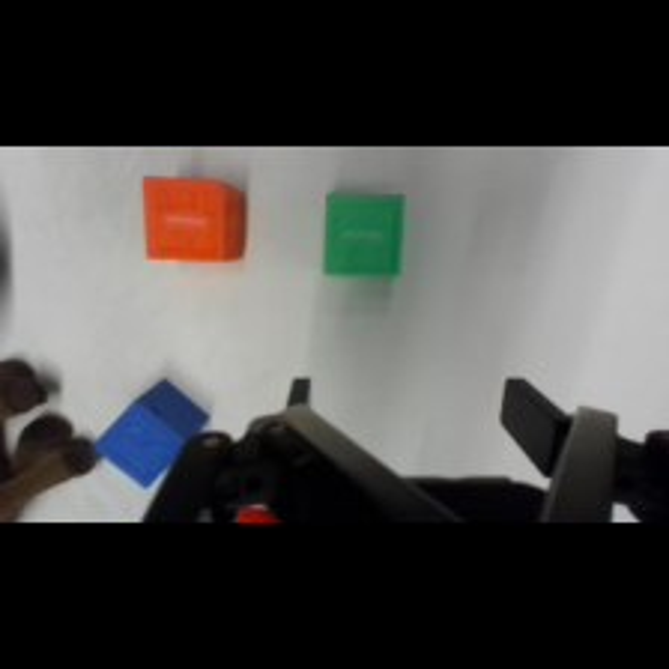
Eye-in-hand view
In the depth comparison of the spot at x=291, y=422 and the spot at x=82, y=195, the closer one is the spot at x=291, y=422.
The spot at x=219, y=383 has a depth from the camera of thirteen inches.
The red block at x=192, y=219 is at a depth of ten inches.
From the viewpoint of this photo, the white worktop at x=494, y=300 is twelve inches away.
